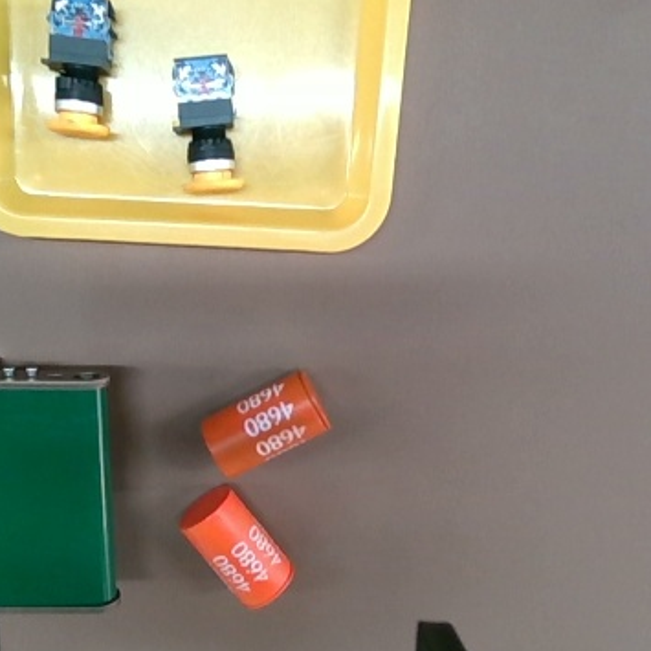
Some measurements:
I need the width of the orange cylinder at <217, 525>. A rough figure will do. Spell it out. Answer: Forty-five millimetres
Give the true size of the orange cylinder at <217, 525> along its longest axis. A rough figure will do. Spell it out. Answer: Ninety millimetres
